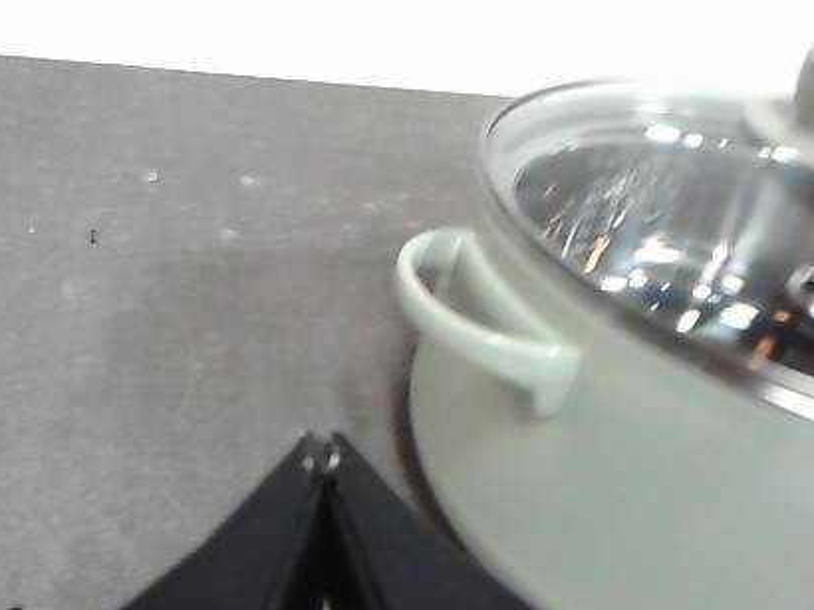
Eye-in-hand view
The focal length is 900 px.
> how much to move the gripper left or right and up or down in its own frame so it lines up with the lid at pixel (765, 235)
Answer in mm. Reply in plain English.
To center the lid at pixel (765, 235) on the tool axis, the gripper moves 204 millimetres right and 54 millimetres down.
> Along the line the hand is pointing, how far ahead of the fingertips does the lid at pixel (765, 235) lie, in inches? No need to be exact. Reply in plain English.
The approach-axis offset between the TCP and the lid at pixel (765, 235) is 11 inches.
